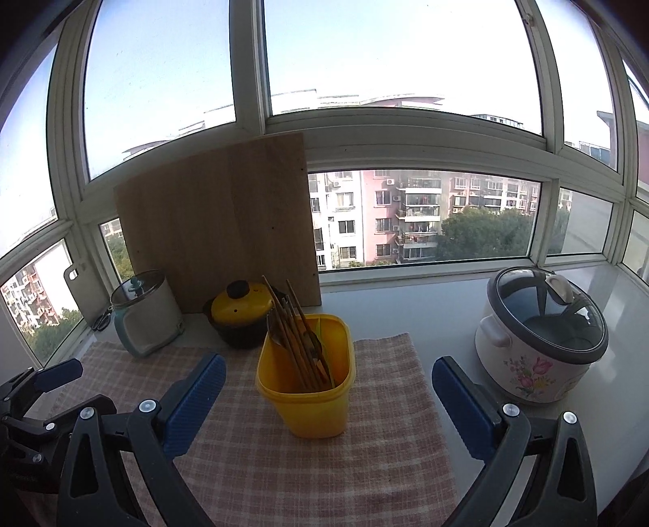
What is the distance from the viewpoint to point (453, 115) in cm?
47.7

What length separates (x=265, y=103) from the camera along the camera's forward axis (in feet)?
1.534

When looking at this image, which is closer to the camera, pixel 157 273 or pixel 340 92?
pixel 340 92

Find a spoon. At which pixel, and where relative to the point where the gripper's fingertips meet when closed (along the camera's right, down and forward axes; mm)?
(277, 328), offset (-72, 31, 221)

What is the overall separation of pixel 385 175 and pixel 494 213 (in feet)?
1.233

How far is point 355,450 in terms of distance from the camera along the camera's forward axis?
30.0 centimetres

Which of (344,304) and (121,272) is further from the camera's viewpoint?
(121,272)

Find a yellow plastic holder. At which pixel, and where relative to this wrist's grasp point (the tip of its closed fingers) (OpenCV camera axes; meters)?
(313,413), offset (-0.017, 0.120, 0.138)

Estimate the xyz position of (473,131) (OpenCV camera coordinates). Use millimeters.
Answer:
(384, -395, 480)

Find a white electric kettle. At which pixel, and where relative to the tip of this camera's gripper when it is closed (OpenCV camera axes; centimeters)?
(145,312), offset (-41.4, 3.4, 32.9)

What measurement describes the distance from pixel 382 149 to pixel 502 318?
1.366 ft

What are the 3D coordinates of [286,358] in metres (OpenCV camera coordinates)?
(-0.062, 0.118, 0.368)

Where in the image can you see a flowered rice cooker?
[541,337]

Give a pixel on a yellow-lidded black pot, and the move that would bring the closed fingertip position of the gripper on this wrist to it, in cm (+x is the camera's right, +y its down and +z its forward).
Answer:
[239,314], offset (-17.3, 2.8, 33.8)

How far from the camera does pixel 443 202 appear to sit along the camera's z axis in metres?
0.618

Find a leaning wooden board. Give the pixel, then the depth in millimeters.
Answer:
(218,227), 536 millimeters

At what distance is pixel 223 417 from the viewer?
35.8 cm

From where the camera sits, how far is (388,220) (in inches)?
25.46

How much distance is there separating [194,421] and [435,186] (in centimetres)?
69.8

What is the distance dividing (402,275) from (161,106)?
32.95 inches

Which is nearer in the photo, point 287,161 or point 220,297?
point 287,161

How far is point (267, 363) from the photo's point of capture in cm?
31.0

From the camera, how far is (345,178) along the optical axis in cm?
58.9
